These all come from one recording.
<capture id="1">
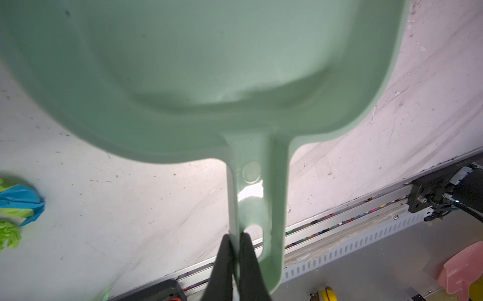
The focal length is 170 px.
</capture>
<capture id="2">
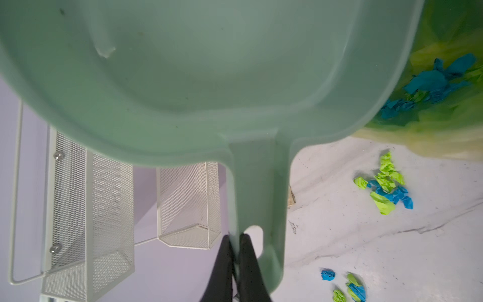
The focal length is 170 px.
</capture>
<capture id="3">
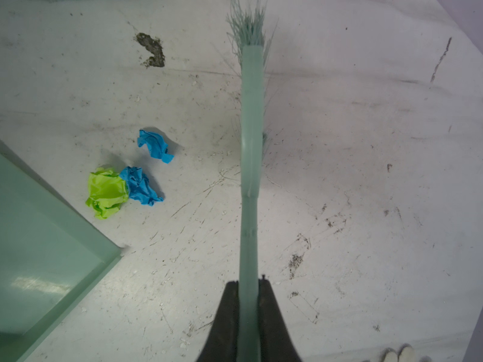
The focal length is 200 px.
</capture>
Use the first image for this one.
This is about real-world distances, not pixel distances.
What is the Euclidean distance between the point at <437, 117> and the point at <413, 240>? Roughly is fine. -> 286 mm
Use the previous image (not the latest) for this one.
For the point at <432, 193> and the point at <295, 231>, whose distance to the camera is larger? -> the point at <295, 231>
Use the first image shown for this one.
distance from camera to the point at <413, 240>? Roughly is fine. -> 372 mm
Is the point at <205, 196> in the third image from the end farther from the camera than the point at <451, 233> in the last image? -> no
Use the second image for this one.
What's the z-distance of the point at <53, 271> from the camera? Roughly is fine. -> 262 mm
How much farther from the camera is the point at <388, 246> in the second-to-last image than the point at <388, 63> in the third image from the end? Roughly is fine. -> 192 mm
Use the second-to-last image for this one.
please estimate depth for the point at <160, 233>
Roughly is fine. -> 380 mm
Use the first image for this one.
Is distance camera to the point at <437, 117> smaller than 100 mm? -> no
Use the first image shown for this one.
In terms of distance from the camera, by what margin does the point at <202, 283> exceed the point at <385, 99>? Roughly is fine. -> 53 mm
